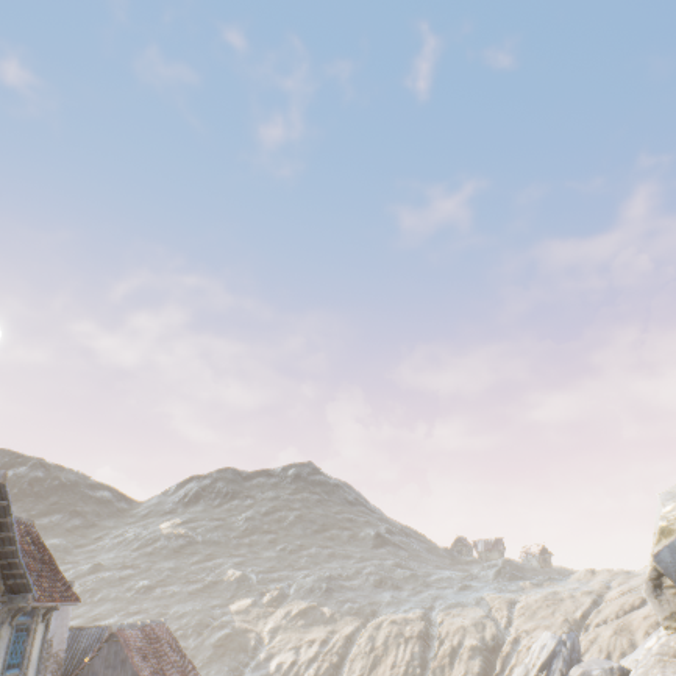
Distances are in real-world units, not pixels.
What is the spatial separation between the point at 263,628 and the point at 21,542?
5562 centimetres

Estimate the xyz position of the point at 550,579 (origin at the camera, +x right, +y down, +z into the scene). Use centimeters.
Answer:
(3407, 3858, 7462)

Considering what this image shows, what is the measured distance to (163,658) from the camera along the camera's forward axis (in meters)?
26.4

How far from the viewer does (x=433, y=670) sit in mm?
48810

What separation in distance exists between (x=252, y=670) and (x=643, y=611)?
41.5 meters

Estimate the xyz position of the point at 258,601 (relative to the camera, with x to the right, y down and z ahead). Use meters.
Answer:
(-11.18, 39.19, 73.39)

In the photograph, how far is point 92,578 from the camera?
81831 millimetres

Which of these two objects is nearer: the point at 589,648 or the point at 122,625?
the point at 122,625

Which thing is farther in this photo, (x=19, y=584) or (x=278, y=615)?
(x=278, y=615)

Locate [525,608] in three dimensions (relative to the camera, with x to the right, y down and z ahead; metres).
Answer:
(23.83, 34.05, 59.17)

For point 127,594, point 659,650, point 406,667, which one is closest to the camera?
point 659,650

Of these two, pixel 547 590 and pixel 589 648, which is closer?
pixel 589 648

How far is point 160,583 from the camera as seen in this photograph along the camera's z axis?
263 ft

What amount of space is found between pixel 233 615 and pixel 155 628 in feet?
150

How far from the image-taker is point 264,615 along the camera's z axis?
6855 cm

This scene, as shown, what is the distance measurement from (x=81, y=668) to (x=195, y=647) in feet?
140

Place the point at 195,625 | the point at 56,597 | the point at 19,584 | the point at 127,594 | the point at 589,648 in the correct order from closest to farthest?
the point at 19,584, the point at 56,597, the point at 589,648, the point at 195,625, the point at 127,594

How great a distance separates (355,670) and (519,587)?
33307mm

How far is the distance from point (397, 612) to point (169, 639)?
147 feet

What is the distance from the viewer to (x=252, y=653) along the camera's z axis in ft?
191

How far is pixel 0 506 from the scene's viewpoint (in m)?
14.0

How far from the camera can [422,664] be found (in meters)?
50.7

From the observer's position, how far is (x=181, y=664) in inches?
1105
